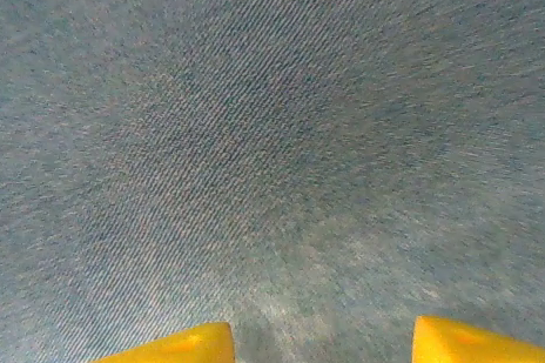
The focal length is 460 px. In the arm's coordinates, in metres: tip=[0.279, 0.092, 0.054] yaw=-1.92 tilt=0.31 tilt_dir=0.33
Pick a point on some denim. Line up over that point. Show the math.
Denim: pixel (317, 121)
Going straight down, the gripper lands at: (349, 264)
Error right in the picture: about -0.007 m
Error up in the picture: about 0.041 m
Picture right, in the arm's axes = (cos(yaw), sin(yaw)) = (cos(-1.92), sin(-1.92)) = (-0.342, -0.940)
Picture up, in the arm's axes = (-sin(yaw), cos(yaw)) = (0.940, -0.342)
Move = error right * picture right + error up * picture up = -0.007 * (-0.342, -0.940) + 0.041 * (0.940, -0.342) = (0.041, -0.007) m
Target = tip + move = (0.279, 0.092) + (0.041, -0.007) = (0.320, 0.085) m
Length of the move = sqrt(0.041^2 + (-0.007)^2) = 0.042 m
Lined up before the move (within 0.02 m)? 0.042 >= 0.02, so no
